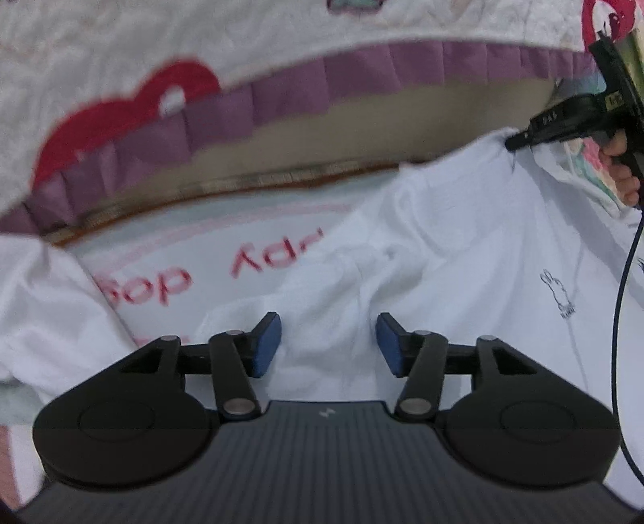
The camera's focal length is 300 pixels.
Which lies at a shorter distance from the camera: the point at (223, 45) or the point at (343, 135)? point at (223, 45)
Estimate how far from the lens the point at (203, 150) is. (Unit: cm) 22
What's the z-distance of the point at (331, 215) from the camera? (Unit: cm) 25
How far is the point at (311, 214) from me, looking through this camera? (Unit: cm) 25
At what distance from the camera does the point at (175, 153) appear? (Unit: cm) 21
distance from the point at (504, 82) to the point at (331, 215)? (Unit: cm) 28
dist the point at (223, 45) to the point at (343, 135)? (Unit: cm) 14
